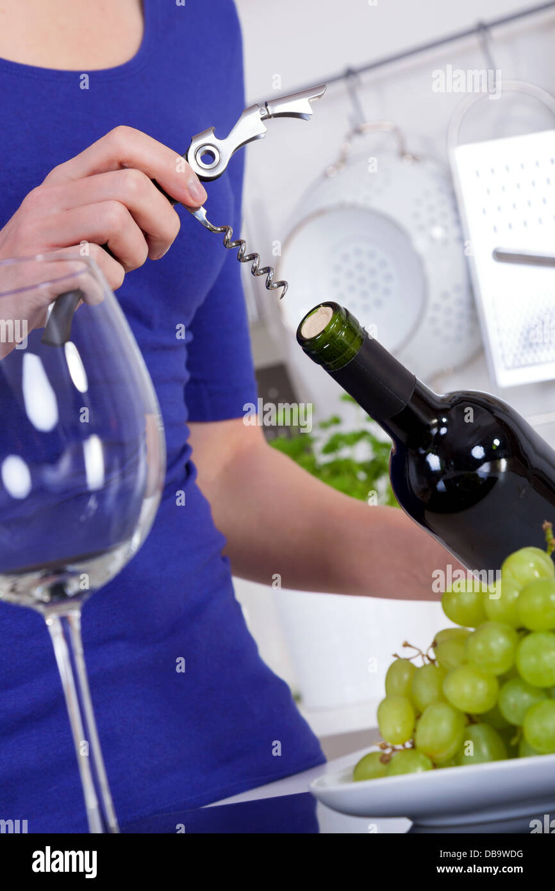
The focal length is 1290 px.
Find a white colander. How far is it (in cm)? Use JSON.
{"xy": [386, 255], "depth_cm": 128.8}
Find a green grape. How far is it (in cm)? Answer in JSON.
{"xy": [439, 731], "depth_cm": 43.8}
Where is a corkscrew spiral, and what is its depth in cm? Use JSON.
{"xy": [241, 251], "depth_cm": 59.7}
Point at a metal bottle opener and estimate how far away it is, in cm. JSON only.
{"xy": [207, 169], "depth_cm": 53.1}
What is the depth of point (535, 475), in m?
0.535
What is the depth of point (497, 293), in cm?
124.2
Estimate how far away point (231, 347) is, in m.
0.840
